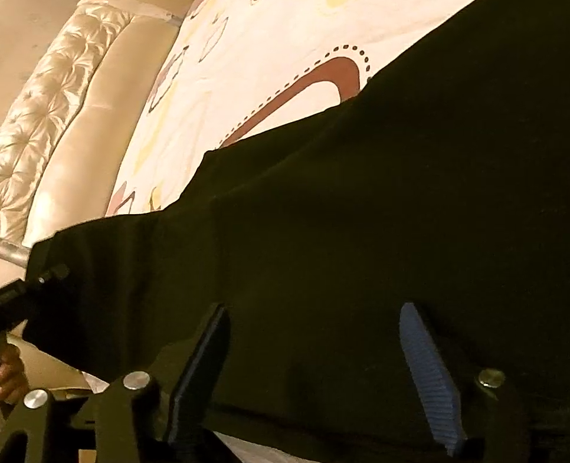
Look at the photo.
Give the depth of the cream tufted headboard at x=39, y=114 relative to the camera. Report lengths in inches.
44.2 inches
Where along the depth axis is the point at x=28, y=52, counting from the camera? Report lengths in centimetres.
130.2 centimetres
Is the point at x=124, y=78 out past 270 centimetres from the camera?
No
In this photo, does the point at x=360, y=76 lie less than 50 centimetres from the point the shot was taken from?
Yes
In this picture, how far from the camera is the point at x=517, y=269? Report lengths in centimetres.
9.7 centimetres
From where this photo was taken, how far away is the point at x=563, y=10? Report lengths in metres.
0.092 metres
